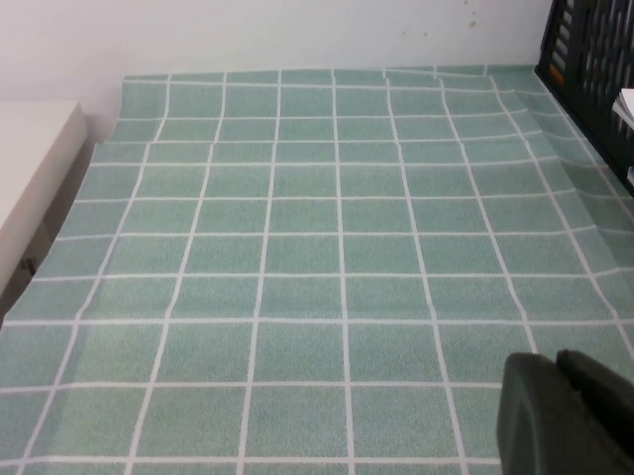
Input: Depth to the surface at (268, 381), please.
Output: ~306 mm
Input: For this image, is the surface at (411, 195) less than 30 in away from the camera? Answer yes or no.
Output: Yes
